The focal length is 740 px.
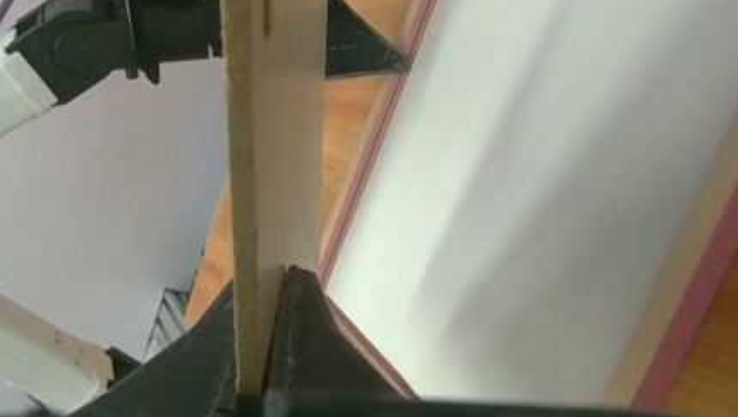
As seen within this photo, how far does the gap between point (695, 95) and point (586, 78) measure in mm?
77

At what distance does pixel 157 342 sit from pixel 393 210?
1.809 ft

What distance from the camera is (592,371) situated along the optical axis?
399 mm

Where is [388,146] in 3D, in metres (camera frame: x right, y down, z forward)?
(0.015, -0.052, 0.624)

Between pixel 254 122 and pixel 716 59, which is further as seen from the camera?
pixel 716 59

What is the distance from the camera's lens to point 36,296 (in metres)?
0.950

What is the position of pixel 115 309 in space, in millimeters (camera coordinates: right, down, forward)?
(-357, 143, 1009)

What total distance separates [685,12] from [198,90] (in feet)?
2.286

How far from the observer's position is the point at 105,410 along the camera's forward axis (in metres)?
0.077

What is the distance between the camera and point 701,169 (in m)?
0.377

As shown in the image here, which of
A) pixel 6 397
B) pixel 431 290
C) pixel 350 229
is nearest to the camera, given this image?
pixel 431 290

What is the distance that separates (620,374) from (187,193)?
2.423 feet

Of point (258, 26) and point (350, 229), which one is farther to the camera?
point (350, 229)

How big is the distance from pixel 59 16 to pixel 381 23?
300 mm

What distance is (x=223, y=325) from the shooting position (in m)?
0.107

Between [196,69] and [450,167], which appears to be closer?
[450,167]

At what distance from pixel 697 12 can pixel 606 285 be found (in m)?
0.150

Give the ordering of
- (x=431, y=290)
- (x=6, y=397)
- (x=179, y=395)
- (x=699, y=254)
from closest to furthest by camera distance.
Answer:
(x=179, y=395), (x=699, y=254), (x=431, y=290), (x=6, y=397)

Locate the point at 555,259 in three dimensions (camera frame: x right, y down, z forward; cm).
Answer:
(10.7, 3.0, 44.2)

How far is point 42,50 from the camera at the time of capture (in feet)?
1.645

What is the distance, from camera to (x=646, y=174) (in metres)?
0.403

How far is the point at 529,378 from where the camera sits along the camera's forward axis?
0.434m

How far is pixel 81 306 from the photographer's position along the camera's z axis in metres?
0.985
